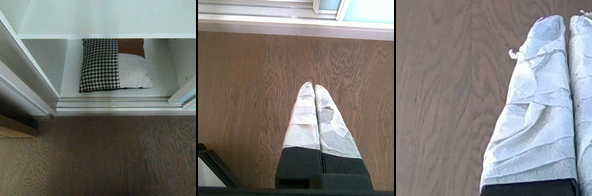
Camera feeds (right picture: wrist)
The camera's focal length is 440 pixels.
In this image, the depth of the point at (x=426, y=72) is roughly 66.7 cm.
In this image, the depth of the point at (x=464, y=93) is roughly 65.8 cm.
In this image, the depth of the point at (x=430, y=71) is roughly 66.6 cm.
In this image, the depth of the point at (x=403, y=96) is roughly 66.8 cm.
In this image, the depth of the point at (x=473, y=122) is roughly 65.3 cm.
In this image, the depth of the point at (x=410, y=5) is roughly 67.8 cm.
